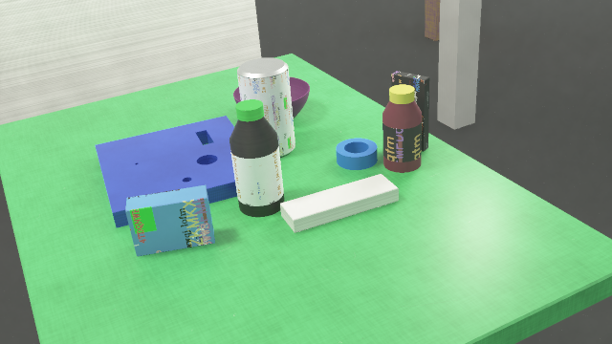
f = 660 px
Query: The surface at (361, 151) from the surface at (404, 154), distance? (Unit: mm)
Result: 76
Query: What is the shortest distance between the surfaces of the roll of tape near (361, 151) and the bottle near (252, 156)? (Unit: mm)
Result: 98
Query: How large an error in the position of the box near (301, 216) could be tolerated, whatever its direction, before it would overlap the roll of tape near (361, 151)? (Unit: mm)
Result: 48
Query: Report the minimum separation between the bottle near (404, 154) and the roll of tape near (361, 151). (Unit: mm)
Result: 9
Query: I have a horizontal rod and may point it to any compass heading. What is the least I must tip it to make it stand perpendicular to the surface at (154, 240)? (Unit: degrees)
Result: 0
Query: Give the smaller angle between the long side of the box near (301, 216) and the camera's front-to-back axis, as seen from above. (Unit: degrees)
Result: 69
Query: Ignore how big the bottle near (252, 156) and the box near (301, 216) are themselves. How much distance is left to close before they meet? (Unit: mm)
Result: 10
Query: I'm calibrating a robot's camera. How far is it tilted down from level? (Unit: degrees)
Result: 29
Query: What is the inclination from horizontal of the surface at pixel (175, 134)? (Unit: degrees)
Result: 0
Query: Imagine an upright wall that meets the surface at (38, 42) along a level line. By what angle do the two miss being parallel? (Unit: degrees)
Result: 0
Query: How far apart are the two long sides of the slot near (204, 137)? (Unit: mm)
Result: 16
